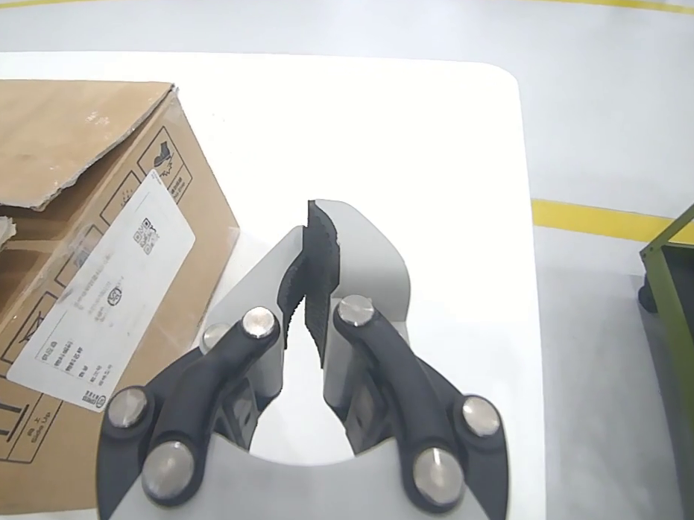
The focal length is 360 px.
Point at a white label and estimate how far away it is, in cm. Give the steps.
Position in the image: (74, 357)
Edges: (51, 396), (174, 202)
Span in the image = √((174 - 51)² + (396 - 202)²) = 230 px
Actual span ≈ 13.3 cm
Distance = focal length × actual span / span in the image = 360 × 13.3 / 230 = 20.8 cm
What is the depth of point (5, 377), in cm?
15.4
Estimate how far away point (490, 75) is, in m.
0.457
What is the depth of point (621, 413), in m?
0.735
